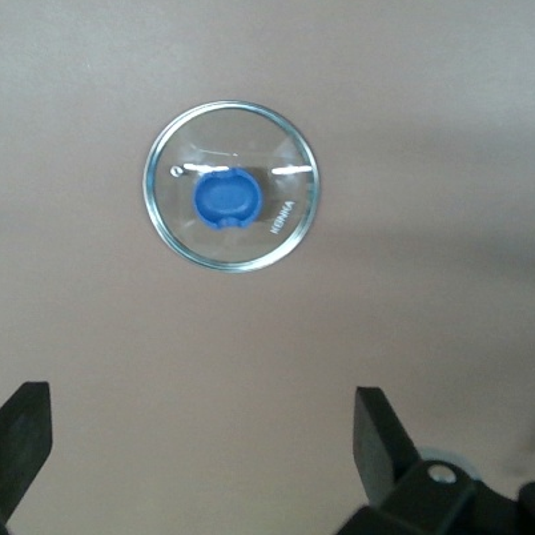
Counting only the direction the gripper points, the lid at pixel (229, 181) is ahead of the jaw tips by 12.1 inches.
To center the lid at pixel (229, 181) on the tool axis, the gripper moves 0.2 inches to the right and 2.8 inches up.
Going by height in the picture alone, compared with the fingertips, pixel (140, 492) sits lower.
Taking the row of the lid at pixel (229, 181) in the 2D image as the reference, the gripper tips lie below it.
